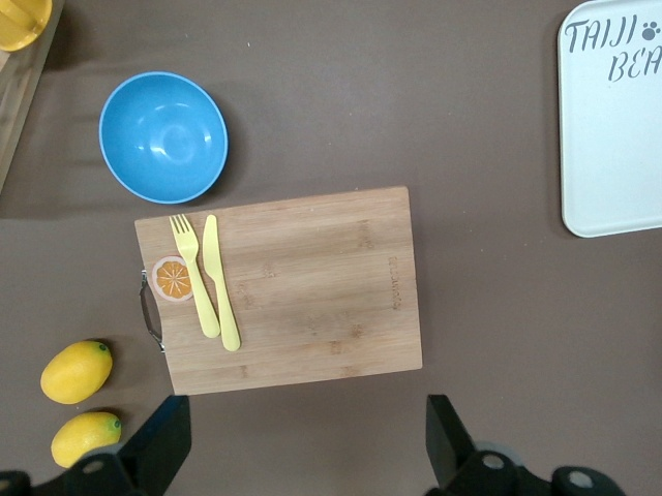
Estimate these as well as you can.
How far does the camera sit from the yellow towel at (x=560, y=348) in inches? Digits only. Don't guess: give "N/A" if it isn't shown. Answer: N/A
